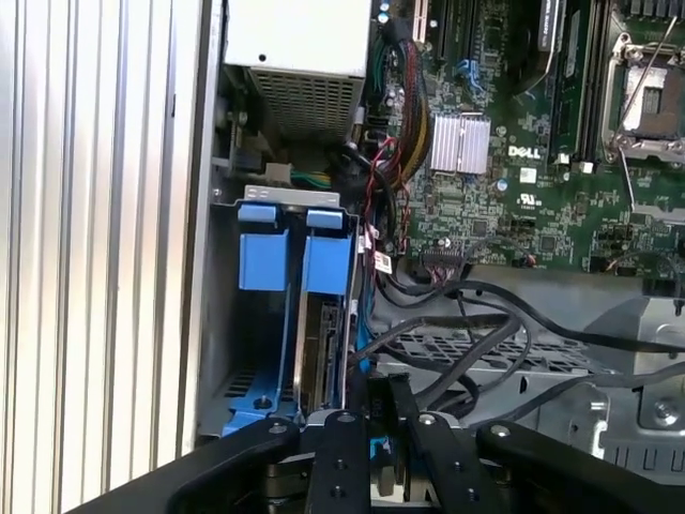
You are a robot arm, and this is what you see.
Find the disk. Give the pixel, then the depth in millimeters. (322, 343), 207 mm
Is pixel (299, 43) nearer to the point the photo was taken from than pixel (361, 137)? yep
